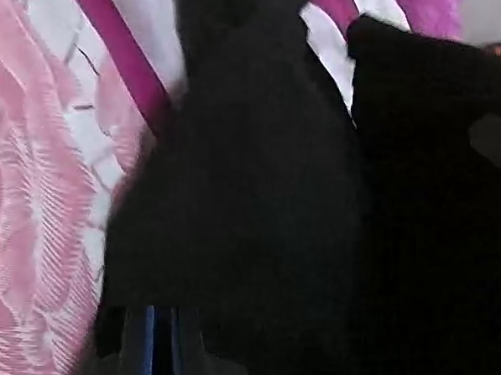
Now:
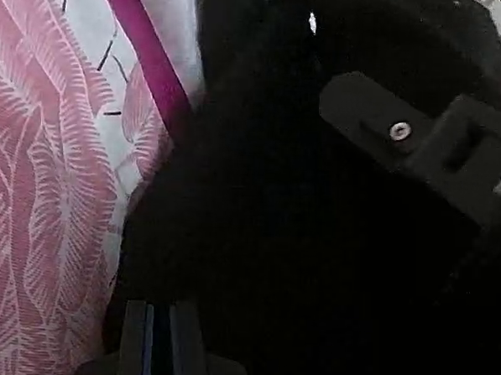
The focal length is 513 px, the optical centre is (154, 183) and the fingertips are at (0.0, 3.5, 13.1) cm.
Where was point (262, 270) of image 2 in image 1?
[254, 260]
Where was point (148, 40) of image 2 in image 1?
[117, 31]
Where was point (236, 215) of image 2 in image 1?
[222, 204]
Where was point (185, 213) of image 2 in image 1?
[169, 205]
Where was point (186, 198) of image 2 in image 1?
[176, 193]
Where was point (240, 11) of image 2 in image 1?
out of view
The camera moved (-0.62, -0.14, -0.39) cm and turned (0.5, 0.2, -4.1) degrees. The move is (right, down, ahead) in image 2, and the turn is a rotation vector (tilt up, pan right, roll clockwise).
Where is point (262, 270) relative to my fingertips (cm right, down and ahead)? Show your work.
In image 1: (254, 260)
Lens distortion: too large to triangulate
Depth ≈ 14.0 cm
Right of the camera = (x - centre x) × depth / focal length = (262 - 154) × 14.0 / 513 = 2.9 cm
Down from the camera = (y - centre y) × depth / focal length = (270 - 183) × 14.0 / 513 = 2.4 cm
From the fingertips = (right, down, depth) - fingertips = (2.9, 2.4, 14.0) - (0.0, 3.5, 13.1) = (2.9, -1.1, 0.9) cm
If I closed now, would that point be between the fingertips? maybe
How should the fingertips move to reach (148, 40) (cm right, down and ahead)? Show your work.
In image 1: (117, 31)
Lens distortion: small
With the camera's turn undone = (117, 31) rotated by (-0.5, -0.2, 4.1) degrees = (126, 34)
Disparity in x = 126 - 148 = -22 px
Pixels from centre = 126 - 154 = -28 px
Depth = (focal length × move right - pixels from centre × move ahead) / disparity = (513 × (-0.62) - (-28) × (-0.39)) / (-22) = (-318.06 - 10.92) / (-22) = -328.98 / (-22) = 15.0 cm
Right of the camera = (x - centre x) × depth / focal length = (148 - 154) × 15.0 / 513 = -0.2 cm
Down from the camera = (y - centre y) × depth / focal length = (40 - 183) × 15.0 / 513 = -4.2 cm
From the fingertips = (right, down, depth) - fingertips = (-0.2, -4.2, 15.0) - (0.0, 3.5, 13.1) = (-0.2, -7.7, 1.9) cm
If I closed now, would that point be between the fingertips? no
